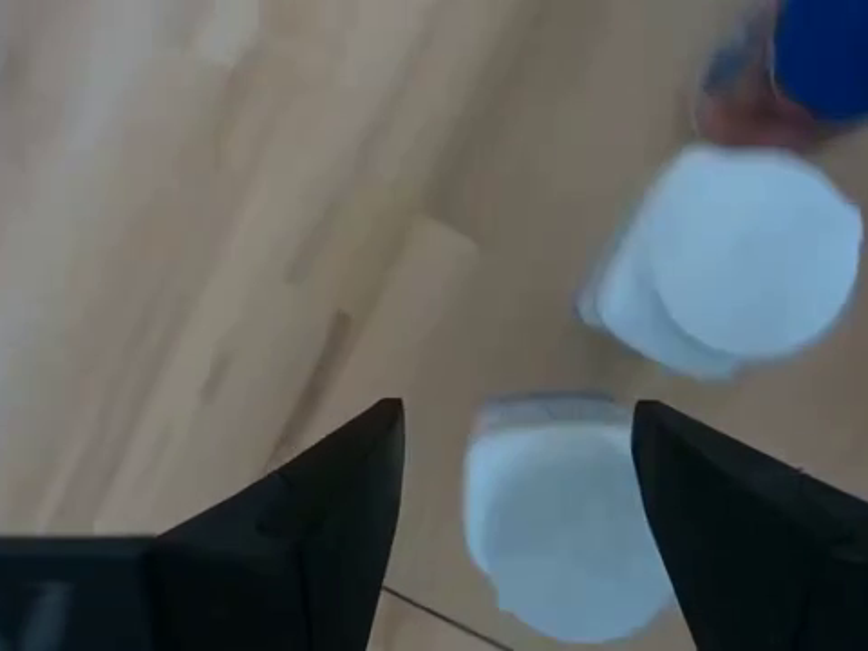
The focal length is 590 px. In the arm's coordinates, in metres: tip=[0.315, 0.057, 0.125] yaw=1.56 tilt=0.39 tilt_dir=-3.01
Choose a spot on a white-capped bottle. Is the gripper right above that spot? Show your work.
White-capped bottle: at (547, 525)
Spot straight below the gripper: (521, 397)
Error right in the picture ~ 0.004 m
Error up in the picture ~ -0.019 m
Picture right, in the arm's axes = (cos(yaw), sin(yaw)) = (cos(1.56), sin(1.56)) = (0.011, 1.000)
Picture up, in the arm's axes = (-sin(yaw), cos(yaw)) = (-1.000, 0.011)
Move = error right * picture right + error up * picture up = 0.004 * (0.011, 1.000) + (-0.019) * (-1.000, 0.011) = (0.019, 0.004) m
Target = tip + move = (0.315, 0.057) + (0.019, 0.004) = (0.334, 0.061) m
Length of the move = sqrt(0.019**2 + 0.004**2) = 0.019 m
Lined up (within 0.02 m)? 0.019 < 0.02, so yes
